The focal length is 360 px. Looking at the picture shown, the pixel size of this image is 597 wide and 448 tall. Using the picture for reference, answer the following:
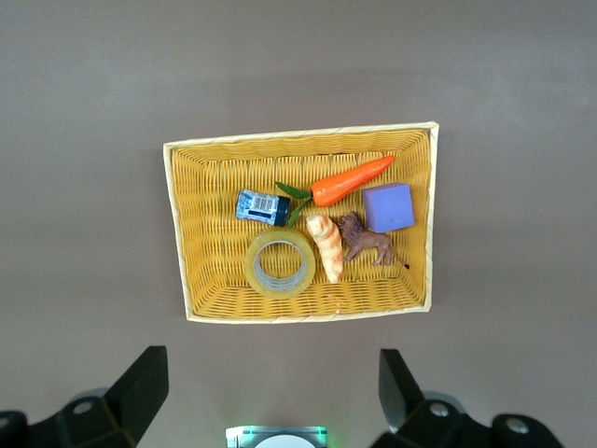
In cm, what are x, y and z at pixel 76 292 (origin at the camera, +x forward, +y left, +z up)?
(61.7, 38.5, -11.5)

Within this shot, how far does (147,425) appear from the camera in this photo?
13.1 cm

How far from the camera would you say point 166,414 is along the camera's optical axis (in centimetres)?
67.0

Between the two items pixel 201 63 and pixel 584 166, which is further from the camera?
pixel 584 166

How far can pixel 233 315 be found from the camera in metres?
0.57

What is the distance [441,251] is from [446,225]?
0.150 feet

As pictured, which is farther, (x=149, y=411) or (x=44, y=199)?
(x=44, y=199)

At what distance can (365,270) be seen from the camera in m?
0.61

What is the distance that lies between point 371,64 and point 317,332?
0.45m

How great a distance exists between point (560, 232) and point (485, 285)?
0.15 m

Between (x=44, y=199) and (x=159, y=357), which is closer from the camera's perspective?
(x=159, y=357)

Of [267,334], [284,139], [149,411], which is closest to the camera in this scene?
[149,411]

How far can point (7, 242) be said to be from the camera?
59.6cm

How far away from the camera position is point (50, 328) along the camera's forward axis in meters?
0.63

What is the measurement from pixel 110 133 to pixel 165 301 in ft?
0.95

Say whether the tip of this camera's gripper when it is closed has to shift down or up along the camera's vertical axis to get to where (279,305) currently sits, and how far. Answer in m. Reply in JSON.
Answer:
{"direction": "down", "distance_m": 0.071}

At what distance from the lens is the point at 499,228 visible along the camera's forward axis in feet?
1.98

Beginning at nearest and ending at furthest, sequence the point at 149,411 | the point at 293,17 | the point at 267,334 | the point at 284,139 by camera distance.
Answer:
1. the point at 149,411
2. the point at 284,139
3. the point at 293,17
4. the point at 267,334

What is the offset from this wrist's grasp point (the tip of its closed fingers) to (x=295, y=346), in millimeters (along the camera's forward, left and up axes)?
(481, -1, -157)

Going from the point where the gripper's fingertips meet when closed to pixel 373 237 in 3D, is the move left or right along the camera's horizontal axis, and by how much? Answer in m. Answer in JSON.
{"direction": "right", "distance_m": 0.126}

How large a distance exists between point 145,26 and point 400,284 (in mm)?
566

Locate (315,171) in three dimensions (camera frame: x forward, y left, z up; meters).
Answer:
(0.573, -0.024, 0.086)

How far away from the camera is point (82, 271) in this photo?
0.61 m

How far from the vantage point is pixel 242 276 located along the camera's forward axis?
24.11 inches

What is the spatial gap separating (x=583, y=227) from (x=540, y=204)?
88 millimetres

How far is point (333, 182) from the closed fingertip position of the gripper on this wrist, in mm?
410

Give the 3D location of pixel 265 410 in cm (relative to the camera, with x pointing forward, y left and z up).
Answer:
(67.1, 6.6, -34.5)
